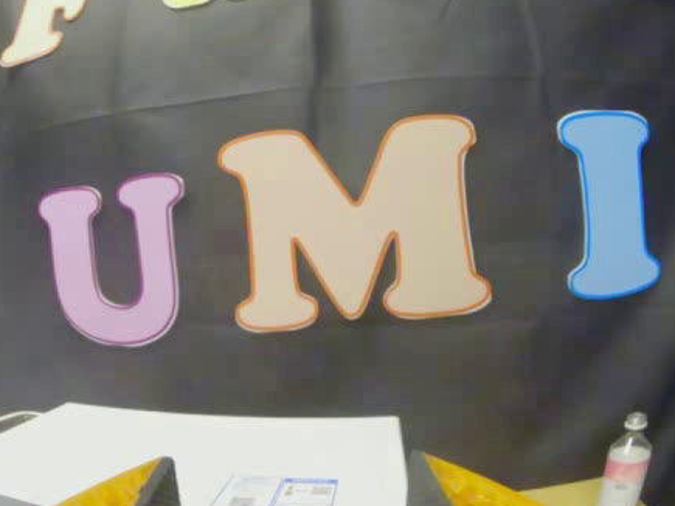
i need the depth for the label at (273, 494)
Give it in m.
approximately 0.33 m

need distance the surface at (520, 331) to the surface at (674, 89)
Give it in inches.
approximately 20 in

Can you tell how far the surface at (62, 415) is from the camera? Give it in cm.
approximately 49 cm

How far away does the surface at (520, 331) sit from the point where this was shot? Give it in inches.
approximately 26 in

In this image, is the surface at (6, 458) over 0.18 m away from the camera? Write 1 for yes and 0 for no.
1

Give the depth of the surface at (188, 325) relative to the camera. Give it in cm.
approximately 73 cm

